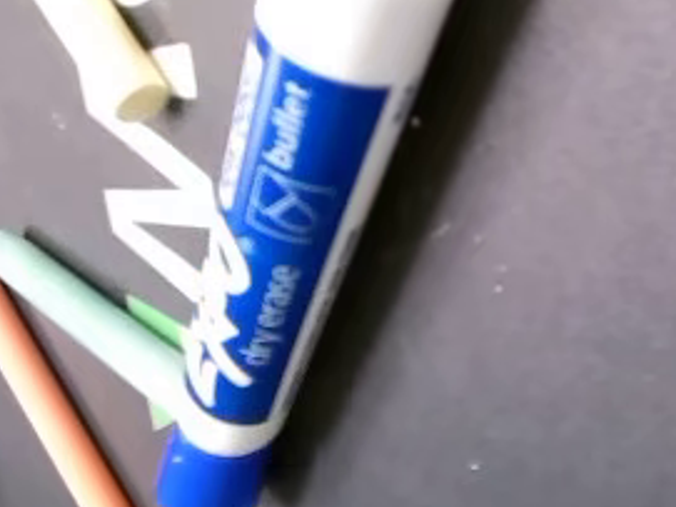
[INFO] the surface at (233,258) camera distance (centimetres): 10.5
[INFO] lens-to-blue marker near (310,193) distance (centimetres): 9.4
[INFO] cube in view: Nope.
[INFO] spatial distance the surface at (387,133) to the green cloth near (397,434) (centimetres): Not found.
